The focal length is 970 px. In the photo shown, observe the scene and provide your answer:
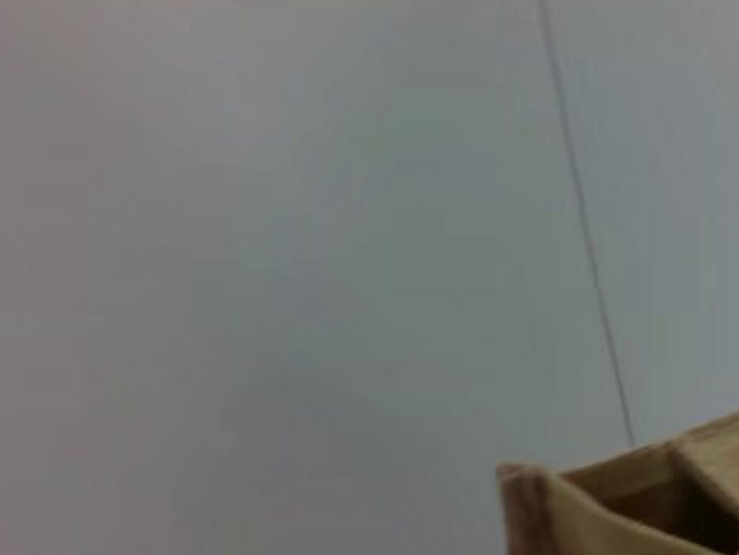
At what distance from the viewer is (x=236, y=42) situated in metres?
0.460

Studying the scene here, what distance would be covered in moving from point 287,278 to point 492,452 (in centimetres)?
16.1

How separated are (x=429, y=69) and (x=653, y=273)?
21.3cm

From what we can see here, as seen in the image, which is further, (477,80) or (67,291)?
(477,80)

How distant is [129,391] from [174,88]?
0.136m

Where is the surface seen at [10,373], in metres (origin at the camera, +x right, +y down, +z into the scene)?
(-0.143, 0.039, 0.391)

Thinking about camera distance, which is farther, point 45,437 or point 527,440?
point 527,440

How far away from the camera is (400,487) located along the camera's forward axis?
0.499m

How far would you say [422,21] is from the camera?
20.83 inches

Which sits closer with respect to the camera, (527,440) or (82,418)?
(82,418)

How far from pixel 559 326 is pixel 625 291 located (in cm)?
6.3

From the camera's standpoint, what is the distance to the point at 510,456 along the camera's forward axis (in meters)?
0.544

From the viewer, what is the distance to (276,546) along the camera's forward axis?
456mm

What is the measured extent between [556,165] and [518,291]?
3.32 inches

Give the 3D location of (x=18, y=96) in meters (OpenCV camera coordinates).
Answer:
(-0.142, -0.073, 0.400)

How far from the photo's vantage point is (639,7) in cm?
64.3

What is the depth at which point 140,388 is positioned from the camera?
16.62 inches

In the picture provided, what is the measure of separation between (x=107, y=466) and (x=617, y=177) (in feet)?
1.197

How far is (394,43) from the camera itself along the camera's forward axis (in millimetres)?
516

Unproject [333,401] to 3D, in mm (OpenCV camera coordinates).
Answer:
(-18, 61, 479)

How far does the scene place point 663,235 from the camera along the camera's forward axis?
63.8 cm
